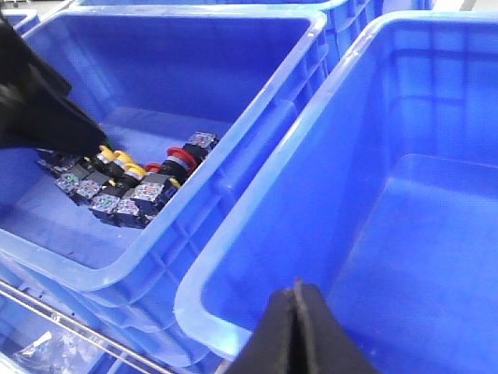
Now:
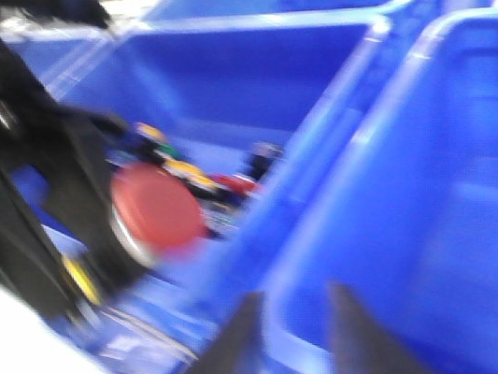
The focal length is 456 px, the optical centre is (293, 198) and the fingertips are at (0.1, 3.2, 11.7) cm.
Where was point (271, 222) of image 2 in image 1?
[201, 208]
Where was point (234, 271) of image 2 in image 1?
[158, 255]
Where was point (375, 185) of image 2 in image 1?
[307, 177]
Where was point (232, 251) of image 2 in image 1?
[156, 237]
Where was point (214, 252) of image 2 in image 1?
[137, 237]
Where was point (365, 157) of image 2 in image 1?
[298, 149]
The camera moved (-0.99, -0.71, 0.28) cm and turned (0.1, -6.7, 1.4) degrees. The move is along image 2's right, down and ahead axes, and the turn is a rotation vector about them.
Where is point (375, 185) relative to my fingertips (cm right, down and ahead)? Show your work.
Same point in image 1: (307, 177)
Lens distortion: small
Corrected for the turn = (307, 177) rotated by (-0.1, 6.7, -1.4) degrees = (360, 177)
Shift in x = 360 - 375 = -15 px
Pixels from centre = 360 - 293 = 67 px
Depth = (focal length · move right - pixels from centre · move ahead) / shift = (456 · (-0.99) - 67 · 0.28) / (-15) = (-451.44 - 18.76) / (-15) = -470.2 / (-15) = 31.3 cm
Right of the camera = (x - centre x) · depth / focal length = (375 - 293) · 31.3 / 456 = 5.6 cm
Down from the camera = (y - centre y) · depth / focal length = (185 - 198) · 31.3 / 456 = -0.9 cm
Offset = (right, down, depth) - fingertips = (5.6, -0.9, 31.3) - (0.1, 3.2, 11.7) = (5.5, -4.1, 19.6) cm
Between the fingers? no
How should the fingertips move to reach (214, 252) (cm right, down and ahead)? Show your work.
Same point in image 1: (137, 237)
Lens distortion: small, but the shift is too small to rely on once the turn is undone
Depth ≈ 29.1 cm
Right of the camera = (x - centre x) · depth / focal length = (214 - 293) · 29.1 / 456 = -5.0 cm
Down from the camera = (y - centre y) · depth / focal length = (252 - 198) · 29.1 / 456 = 3.4 cm
Offset = (right, down, depth) - fingertips = (-5.0, 3.4, 29.1) - (0.1, 3.2, 11.7) = (-5.1, 0.2, 17.4) cm
Between the fingers? no
